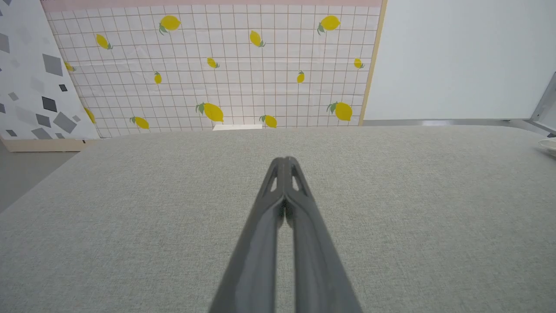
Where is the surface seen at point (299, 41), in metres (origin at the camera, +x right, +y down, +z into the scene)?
(0.091, -0.423, 0.832)

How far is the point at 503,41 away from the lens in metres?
0.989

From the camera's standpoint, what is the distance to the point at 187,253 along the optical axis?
22.7 centimetres

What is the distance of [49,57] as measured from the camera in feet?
2.694

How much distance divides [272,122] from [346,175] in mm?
712

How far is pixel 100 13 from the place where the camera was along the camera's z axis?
0.759 m

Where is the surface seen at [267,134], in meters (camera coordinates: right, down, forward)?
(-0.019, -0.033, 0.460)

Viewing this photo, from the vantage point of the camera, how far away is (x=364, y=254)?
8.67 inches

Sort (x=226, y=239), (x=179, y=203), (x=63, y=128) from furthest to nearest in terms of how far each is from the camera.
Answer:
(x=63, y=128) > (x=179, y=203) > (x=226, y=239)

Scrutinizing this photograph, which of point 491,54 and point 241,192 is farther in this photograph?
point 491,54

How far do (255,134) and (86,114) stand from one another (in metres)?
0.987

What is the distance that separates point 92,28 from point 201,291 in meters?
1.045

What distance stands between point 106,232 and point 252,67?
77.5 cm

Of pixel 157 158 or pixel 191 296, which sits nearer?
pixel 191 296

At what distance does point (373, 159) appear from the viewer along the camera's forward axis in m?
0.361

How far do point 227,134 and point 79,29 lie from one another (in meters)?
0.840

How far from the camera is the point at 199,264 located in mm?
218

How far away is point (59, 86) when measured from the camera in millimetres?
888

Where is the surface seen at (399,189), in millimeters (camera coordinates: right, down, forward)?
(173, 56, 297)

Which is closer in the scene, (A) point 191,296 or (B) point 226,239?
(A) point 191,296

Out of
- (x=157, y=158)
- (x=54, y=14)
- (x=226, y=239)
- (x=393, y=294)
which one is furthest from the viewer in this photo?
(x=54, y=14)

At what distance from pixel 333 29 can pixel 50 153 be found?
1.509m

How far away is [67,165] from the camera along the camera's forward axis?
0.384 m
